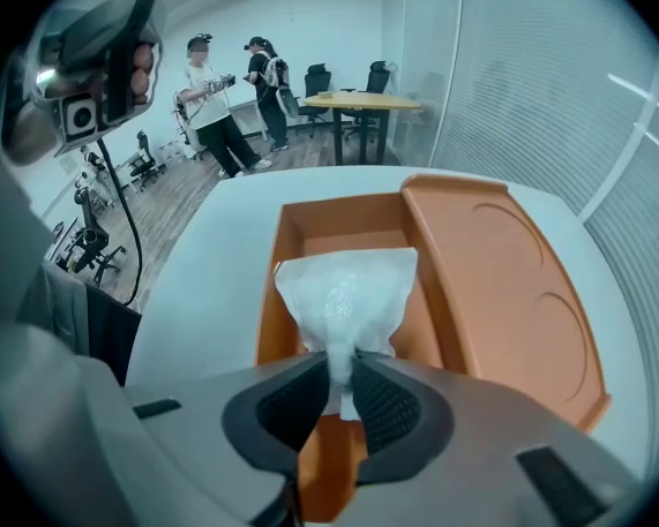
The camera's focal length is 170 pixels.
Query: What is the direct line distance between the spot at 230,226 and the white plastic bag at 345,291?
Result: 23.1 centimeters
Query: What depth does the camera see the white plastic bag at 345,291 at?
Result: 11.2 centimeters
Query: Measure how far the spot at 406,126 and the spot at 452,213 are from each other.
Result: 210.5 centimeters
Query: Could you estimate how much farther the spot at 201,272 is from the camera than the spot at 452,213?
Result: 7.3 centimeters
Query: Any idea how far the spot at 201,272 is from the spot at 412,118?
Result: 207.7 centimeters
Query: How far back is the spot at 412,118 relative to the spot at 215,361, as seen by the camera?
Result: 117.4 centimeters
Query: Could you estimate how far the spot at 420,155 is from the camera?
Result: 133.1 centimeters
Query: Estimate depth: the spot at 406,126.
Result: 149.1 centimeters
